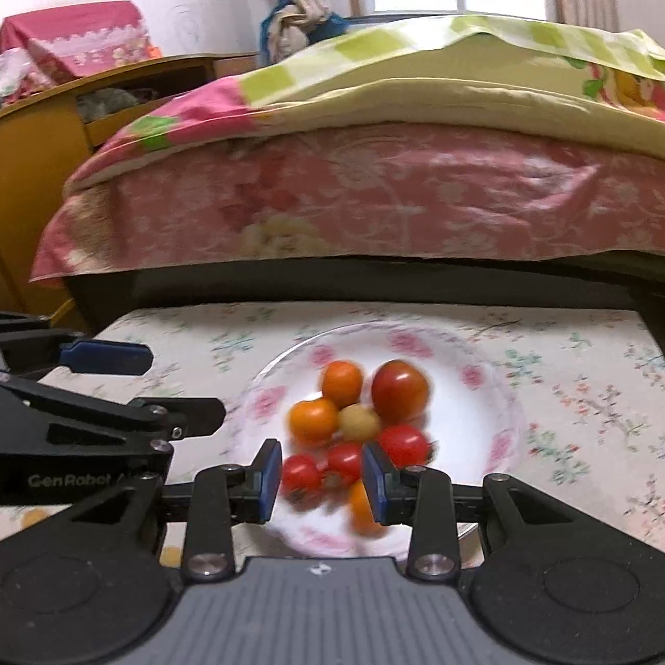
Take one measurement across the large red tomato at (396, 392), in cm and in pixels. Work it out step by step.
Real size: about 3.8 cm
Opposite edges: (371, 397), (429, 386)
Size in pixels = sqrt((429 - 371)^2 + (397 - 386)^2) = 59 px
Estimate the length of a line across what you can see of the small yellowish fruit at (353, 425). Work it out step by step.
Real size: about 2.5 cm
Opposite edges: (339, 432), (376, 415)
Size in pixels = sqrt((376 - 339)^2 + (432 - 415)^2) = 41 px
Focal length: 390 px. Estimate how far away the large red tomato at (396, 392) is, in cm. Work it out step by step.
Depth = focal length * real size / size in pixels = 390 * 3.8 / 59 = 25.1 cm
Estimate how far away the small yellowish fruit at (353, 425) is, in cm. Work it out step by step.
Depth = focal length * real size / size in pixels = 390 * 2.5 / 41 = 23.8 cm
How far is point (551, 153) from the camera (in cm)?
24.2
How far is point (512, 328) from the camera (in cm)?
30.6
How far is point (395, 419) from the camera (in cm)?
24.0
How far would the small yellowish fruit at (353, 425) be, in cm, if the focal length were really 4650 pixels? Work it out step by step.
Depth = focal length * real size / size in pixels = 4650 * 2.5 / 41 = 283.5 cm
